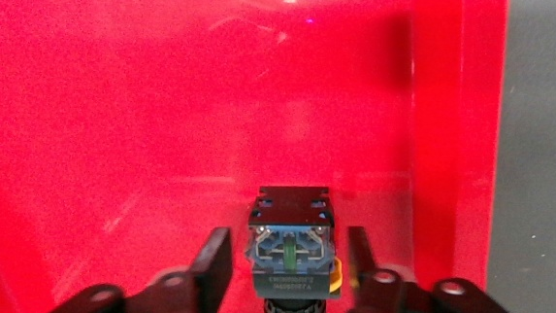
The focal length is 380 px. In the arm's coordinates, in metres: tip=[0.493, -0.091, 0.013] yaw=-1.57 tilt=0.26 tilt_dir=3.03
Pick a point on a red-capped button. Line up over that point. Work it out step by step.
Red-capped button: at (292, 224)
Going straight down, the gripper lands at: (289, 263)
Gap right in the image ≈ 0.002 m
Gap up in the image ≈ 0.025 m
Image right, in the arm's axes = (cos(yaw), sin(yaw)) = (cos(-1.57), sin(-1.57)) = (0.001, -1.000)
Image up, in the arm's axes = (-sin(yaw), cos(yaw)) = (1.000, 0.001)
Move = gap right × image right + gap up × image up = 0.002 × (0.001, -1.000) + 0.025 × (1.000, 0.001) = (0.025, -0.002) m
New position = tip + move = (0.493, -0.091) + (0.025, -0.002) = (0.518, -0.093) m
Distance to move = √(0.025² + (-0.002)²) = 0.025 m
Lined up to begin with (within 0.02 m)? 0.025 ≥ 0.02, so no
